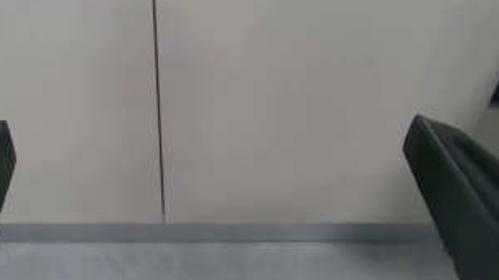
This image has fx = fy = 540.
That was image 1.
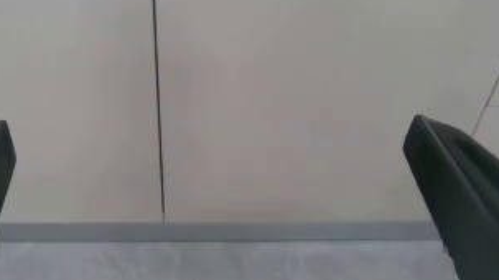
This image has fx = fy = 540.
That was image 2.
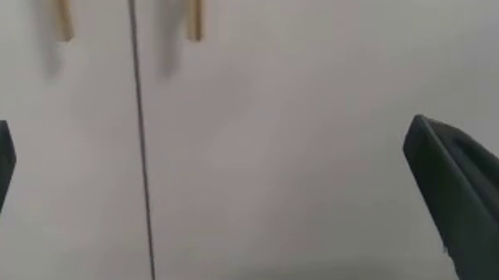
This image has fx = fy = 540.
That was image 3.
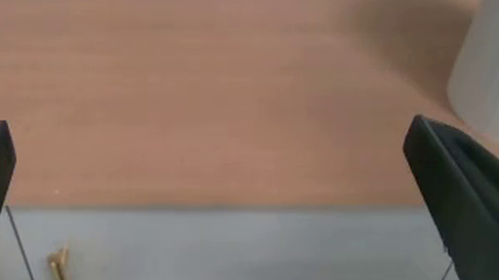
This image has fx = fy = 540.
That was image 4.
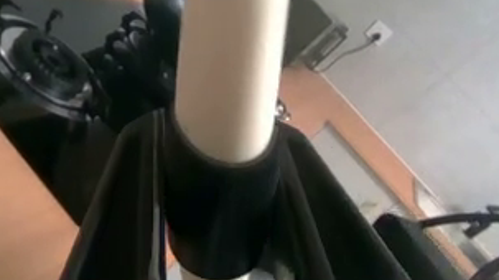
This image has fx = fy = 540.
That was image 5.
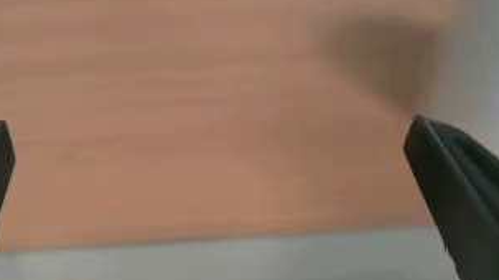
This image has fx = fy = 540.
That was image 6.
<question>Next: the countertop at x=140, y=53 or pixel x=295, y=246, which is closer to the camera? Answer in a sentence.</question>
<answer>Comparing the countertop at x=140, y=53 with pixel x=295, y=246, the nearer to the camera is pixel x=295, y=246.</answer>
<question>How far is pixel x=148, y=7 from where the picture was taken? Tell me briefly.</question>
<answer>The z-distance from the camera to pixel x=148, y=7 is 694 millimetres.</answer>
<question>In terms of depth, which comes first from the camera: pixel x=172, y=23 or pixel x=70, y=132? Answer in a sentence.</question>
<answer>Comparing pixel x=172, y=23 with pixel x=70, y=132, the nearer to the camera is pixel x=70, y=132.</answer>
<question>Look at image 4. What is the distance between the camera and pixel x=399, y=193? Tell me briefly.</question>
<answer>The distance between the lens and pixel x=399, y=193 is 417 millimetres.</answer>
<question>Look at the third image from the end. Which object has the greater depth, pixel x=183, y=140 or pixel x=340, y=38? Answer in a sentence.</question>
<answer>Out of pixel x=183, y=140 and pixel x=340, y=38, the one further from the camera is pixel x=340, y=38.</answer>
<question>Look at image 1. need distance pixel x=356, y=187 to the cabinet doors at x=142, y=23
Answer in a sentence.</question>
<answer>The direct distance between pixel x=356, y=187 and the cabinet doors at x=142, y=23 works out to 390 millimetres.</answer>
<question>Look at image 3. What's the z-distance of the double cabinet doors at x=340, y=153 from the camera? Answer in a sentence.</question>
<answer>From the lens, the double cabinet doors at x=340, y=153 are about 414 millimetres away.</answer>
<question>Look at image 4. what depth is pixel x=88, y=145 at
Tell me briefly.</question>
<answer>The distance between the lens and pixel x=88, y=145 is 426 millimetres.</answer>
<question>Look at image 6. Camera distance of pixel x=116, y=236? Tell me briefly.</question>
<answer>The camera depth at pixel x=116, y=236 is 394 millimetres.</answer>
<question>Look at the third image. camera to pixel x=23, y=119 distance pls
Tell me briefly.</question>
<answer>Pixel x=23, y=119 lies at roughly 351 millimetres from the camera.</answer>
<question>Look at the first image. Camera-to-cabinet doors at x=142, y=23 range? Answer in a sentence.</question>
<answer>The range from the camera to the cabinet doors at x=142, y=23 is 557 millimetres.</answer>
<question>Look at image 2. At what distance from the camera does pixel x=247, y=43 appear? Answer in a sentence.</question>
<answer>From where the picture was taken, pixel x=247, y=43 is about 596 millimetres away.</answer>
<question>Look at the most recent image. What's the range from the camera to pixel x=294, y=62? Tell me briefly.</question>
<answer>From the lens, pixel x=294, y=62 is about 596 millimetres away.</answer>
